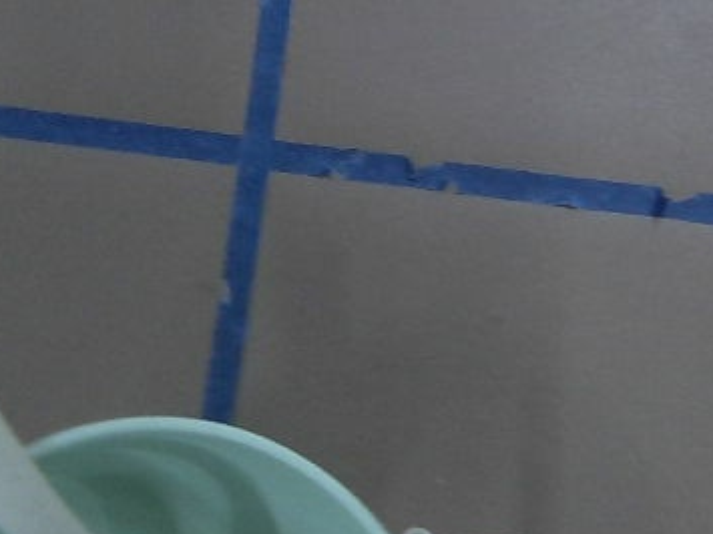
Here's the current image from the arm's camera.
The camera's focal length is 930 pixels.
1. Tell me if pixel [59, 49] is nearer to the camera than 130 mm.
no
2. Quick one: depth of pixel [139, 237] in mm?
about 289 mm
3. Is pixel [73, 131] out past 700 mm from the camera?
no
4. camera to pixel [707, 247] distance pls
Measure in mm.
about 282 mm
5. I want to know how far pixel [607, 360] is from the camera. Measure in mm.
about 278 mm
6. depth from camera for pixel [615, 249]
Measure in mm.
about 283 mm
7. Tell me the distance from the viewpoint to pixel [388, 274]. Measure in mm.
about 284 mm
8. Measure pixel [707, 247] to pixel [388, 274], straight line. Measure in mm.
about 99 mm
